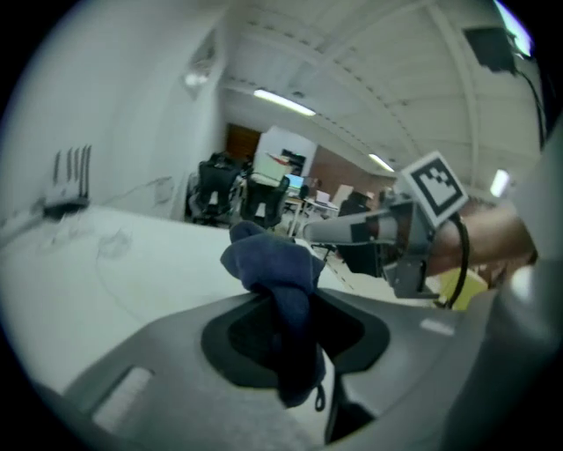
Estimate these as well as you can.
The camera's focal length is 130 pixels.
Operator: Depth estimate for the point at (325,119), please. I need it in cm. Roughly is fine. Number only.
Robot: 273
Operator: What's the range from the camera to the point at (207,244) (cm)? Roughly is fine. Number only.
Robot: 34
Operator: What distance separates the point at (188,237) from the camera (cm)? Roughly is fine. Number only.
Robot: 34
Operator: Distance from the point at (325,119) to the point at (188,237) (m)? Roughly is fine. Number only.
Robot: 3.79
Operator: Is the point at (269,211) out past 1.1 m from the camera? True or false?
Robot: True.
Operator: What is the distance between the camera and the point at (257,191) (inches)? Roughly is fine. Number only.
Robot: 59
